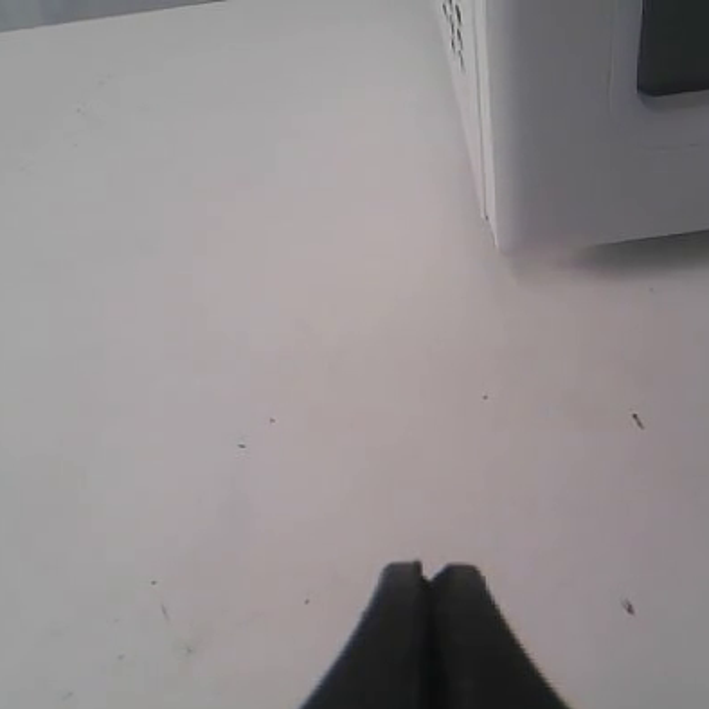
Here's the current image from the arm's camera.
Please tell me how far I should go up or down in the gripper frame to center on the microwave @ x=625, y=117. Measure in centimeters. 5.2 up
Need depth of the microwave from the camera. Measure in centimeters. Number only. 32.5
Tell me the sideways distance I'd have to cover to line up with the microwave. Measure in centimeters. 7.3 right
